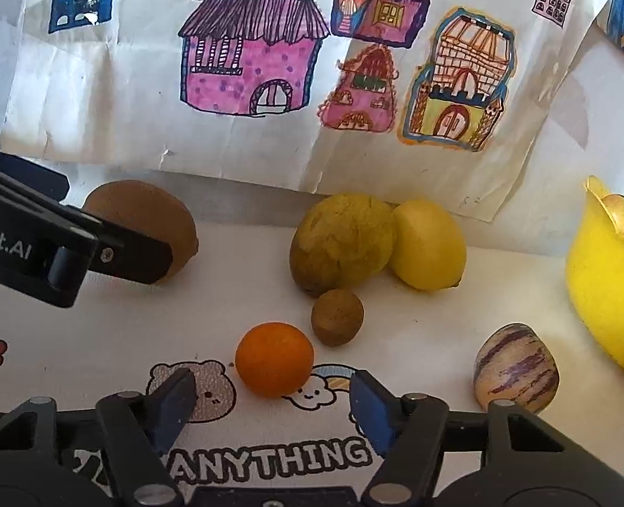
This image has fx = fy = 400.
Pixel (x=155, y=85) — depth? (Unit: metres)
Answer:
0.193 meters.
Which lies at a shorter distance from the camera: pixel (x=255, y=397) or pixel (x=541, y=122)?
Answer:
Pixel (x=255, y=397).
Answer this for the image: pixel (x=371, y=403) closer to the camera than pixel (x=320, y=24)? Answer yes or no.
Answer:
Yes.
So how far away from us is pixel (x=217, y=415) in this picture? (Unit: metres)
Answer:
0.152 meters.
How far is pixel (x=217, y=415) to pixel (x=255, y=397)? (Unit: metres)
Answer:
0.019 meters.
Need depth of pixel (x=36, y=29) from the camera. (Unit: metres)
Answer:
0.154 meters.
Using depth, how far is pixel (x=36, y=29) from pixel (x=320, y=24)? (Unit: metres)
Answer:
0.156 meters.
